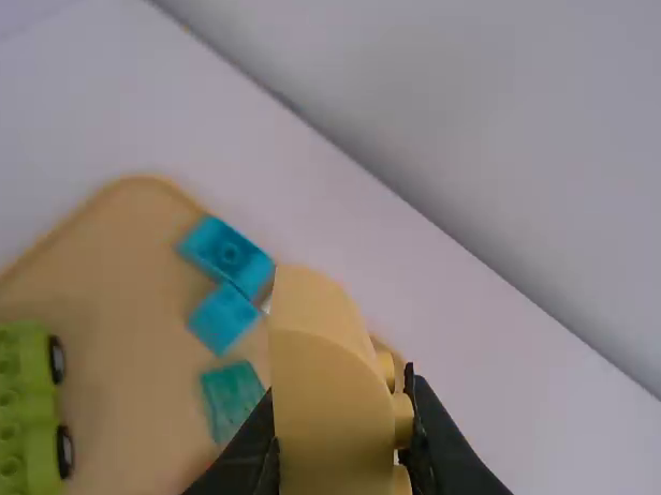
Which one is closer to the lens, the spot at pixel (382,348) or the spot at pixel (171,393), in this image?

The spot at pixel (171,393)

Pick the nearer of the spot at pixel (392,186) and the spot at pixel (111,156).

The spot at pixel (111,156)

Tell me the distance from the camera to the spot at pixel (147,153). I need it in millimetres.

317 mm

